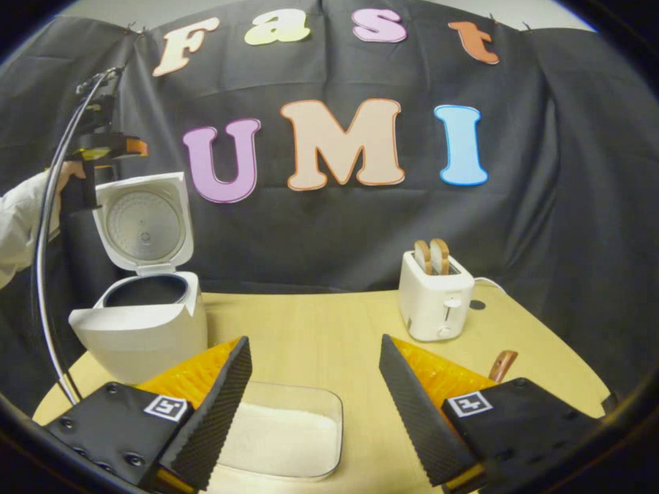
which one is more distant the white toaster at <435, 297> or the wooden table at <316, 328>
It's the wooden table.
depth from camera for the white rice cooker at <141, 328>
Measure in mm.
I'd estimate 275 mm.
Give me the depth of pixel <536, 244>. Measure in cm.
It's roughly 74.6 cm from the lens.
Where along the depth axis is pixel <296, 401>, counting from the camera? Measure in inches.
Pixel <296, 401> sits about 13.9 in away.
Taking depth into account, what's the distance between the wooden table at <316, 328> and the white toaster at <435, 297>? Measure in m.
It comes to 0.294 m.
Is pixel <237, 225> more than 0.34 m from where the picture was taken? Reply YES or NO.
YES
